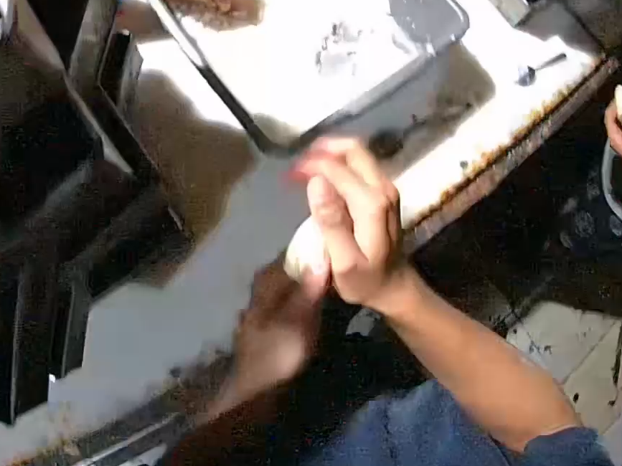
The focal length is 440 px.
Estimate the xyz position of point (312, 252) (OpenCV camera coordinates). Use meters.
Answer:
(0.001, 0.013, 0.303)

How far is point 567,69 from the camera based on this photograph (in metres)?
0.606

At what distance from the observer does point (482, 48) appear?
1.992 feet

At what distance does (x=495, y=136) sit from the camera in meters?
0.590

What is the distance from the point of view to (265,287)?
31.8cm

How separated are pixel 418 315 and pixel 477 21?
51.9 centimetres

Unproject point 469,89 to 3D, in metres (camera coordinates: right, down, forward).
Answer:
(0.238, -0.205, 0.595)

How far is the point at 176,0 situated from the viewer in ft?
1.664

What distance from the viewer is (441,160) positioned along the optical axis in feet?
1.912

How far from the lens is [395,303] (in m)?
0.331

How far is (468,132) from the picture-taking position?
1.942 feet

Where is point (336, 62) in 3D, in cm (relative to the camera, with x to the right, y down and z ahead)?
(3.9, -23.5, 57.9)

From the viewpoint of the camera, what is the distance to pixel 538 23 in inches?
23.62
